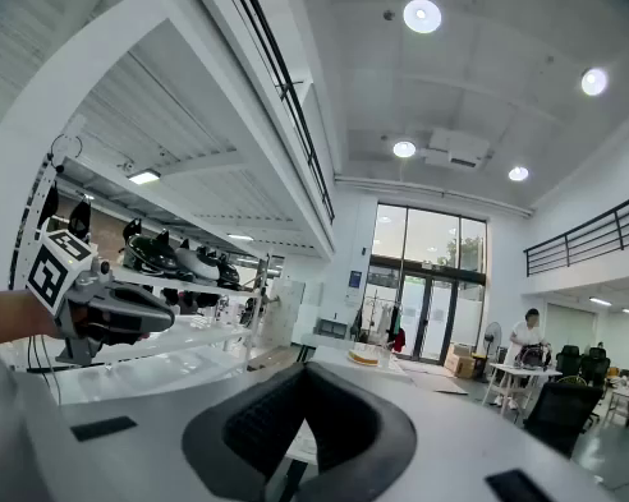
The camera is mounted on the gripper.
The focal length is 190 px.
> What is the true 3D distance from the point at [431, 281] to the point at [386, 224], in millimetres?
2095 mm.
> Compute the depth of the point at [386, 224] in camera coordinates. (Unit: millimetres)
5548 mm.
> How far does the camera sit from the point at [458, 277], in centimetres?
475.2 cm.
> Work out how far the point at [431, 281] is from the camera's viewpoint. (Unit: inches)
193.5 in.
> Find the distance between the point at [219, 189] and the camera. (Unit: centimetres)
290.4 cm.
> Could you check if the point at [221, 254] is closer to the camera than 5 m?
Yes.
